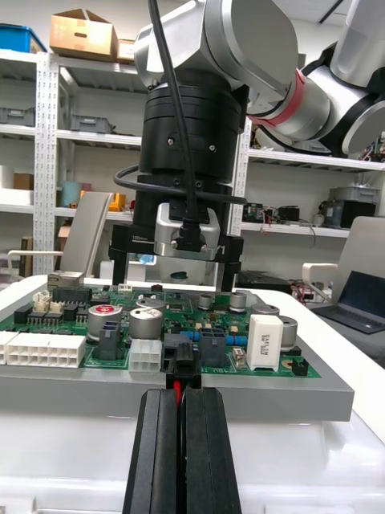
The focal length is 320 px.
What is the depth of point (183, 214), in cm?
22.2
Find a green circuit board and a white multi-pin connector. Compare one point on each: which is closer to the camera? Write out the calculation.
Green circuit board: pixel (184, 311), depth ≈ 23.8 cm
White multi-pin connector: pixel (48, 350), depth ≈ 14.4 cm
Comparison: 14.4 < 23.8
Answer: white multi-pin connector
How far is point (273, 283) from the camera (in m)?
2.816
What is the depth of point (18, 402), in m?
0.139
